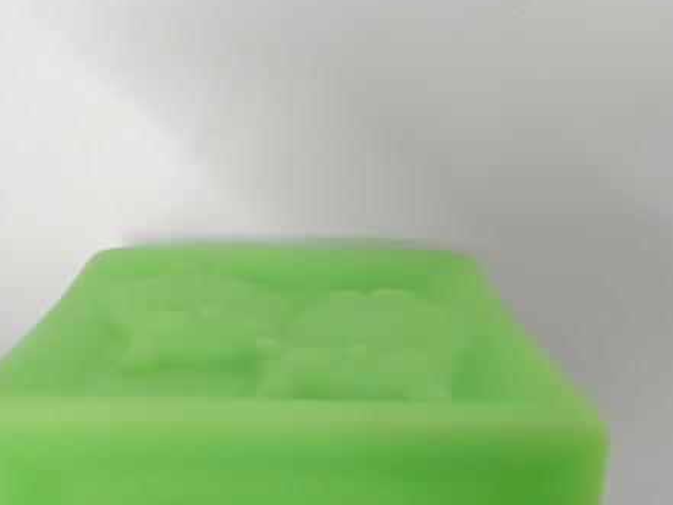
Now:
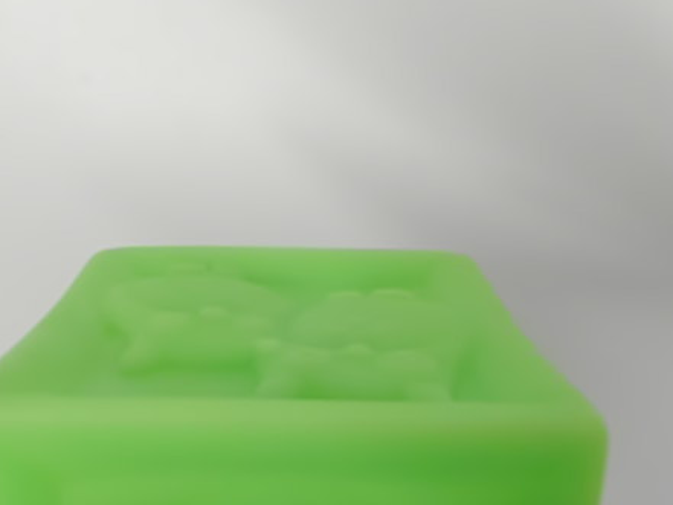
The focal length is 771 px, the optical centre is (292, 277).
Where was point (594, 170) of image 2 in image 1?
out of view
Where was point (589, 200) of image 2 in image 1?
out of view
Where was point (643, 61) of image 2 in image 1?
out of view
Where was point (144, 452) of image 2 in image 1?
moved
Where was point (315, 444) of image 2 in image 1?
moved
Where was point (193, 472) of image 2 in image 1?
moved
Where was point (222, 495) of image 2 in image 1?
moved
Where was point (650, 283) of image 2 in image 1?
out of view
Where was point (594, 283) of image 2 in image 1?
out of view
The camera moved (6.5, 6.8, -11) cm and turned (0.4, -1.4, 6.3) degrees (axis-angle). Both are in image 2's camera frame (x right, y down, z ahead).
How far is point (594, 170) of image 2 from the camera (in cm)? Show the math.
Match in image 1: out of view, so can't triangulate
Depth by eye ≈ 24.3 cm
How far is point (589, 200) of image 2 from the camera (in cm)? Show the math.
Match in image 1: out of view, so can't triangulate
Depth by eye ≈ 24.5 cm
